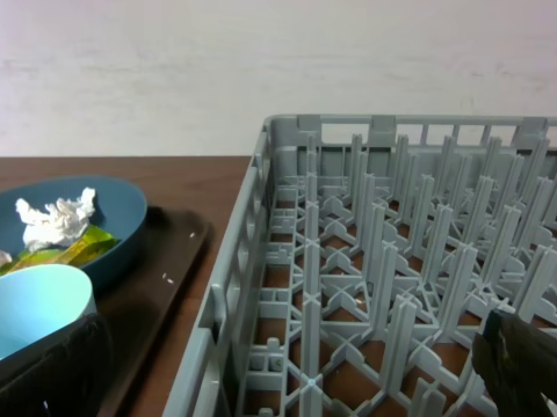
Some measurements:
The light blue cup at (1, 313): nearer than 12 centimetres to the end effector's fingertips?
no

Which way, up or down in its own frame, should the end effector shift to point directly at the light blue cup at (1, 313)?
down

